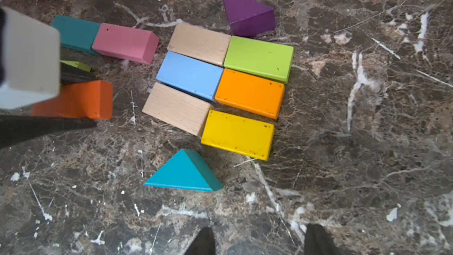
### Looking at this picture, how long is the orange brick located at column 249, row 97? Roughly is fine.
About 6 centimetres, I think.

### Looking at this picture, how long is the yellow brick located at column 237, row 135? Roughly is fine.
About 6 centimetres, I think.

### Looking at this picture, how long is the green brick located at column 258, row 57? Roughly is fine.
About 6 centimetres, I think.

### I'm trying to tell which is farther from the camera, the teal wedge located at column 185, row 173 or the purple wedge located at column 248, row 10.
The purple wedge is more distant.

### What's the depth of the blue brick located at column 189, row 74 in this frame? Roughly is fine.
That's 21 centimetres.

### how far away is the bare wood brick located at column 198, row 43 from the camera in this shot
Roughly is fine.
I'd say 22 centimetres.

